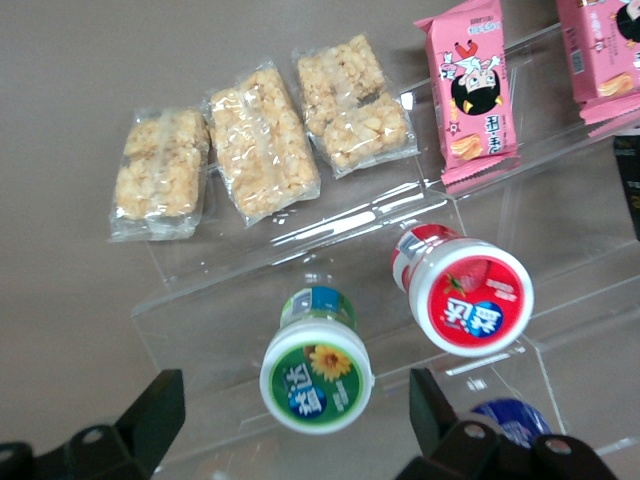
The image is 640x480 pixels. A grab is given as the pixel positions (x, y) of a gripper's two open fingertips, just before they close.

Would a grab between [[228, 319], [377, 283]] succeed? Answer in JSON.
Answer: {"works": false, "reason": "slips"}

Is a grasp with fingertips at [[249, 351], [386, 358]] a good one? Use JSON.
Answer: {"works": true}

